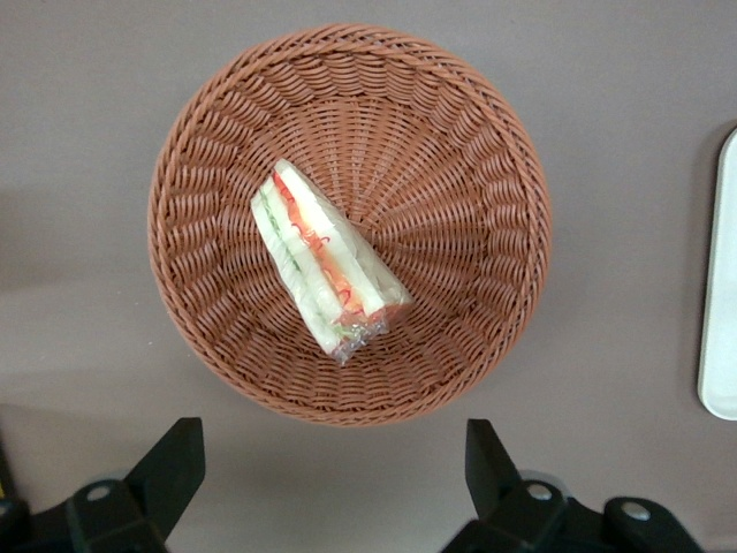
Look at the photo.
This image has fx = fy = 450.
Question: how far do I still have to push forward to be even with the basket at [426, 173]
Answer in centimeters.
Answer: 20.5 cm

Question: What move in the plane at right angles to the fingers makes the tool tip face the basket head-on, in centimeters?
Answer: 5.6 cm right, 10.5 cm up

